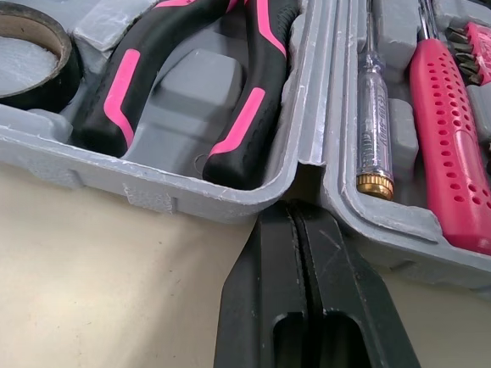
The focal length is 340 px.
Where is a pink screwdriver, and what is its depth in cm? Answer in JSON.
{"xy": [457, 142], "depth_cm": 10.7}
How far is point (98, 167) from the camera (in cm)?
7.5
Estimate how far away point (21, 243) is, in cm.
8.1
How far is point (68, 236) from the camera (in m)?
0.08
